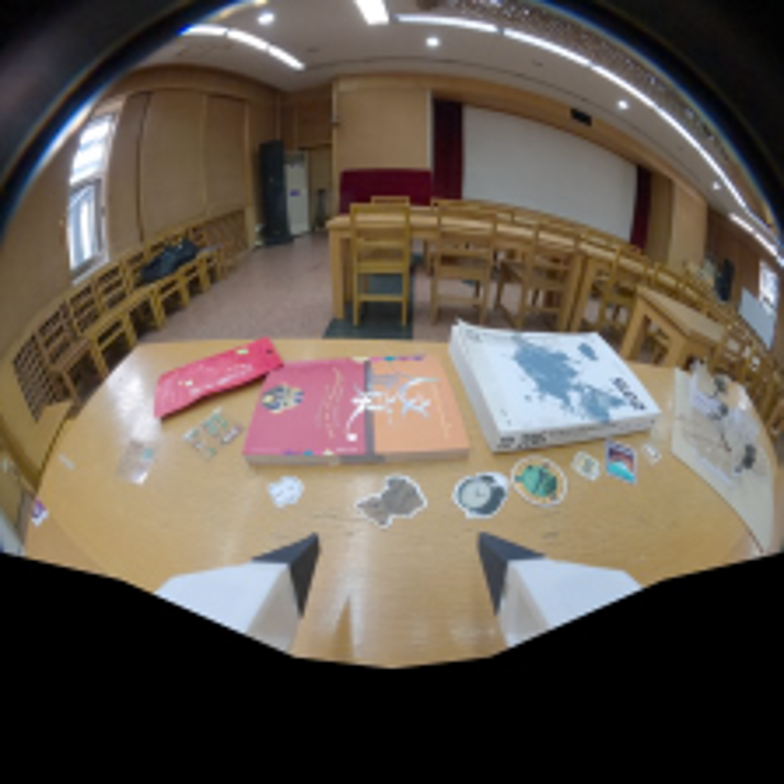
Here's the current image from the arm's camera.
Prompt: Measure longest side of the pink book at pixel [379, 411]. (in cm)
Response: 22.8 cm end to end.

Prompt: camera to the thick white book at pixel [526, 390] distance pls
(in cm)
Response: 33.4 cm.

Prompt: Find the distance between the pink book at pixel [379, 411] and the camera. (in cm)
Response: I'd estimate 32.7 cm.

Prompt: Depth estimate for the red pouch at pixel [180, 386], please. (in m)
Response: 0.363 m or so.

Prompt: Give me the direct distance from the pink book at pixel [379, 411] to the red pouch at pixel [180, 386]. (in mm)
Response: Close to 294 mm.

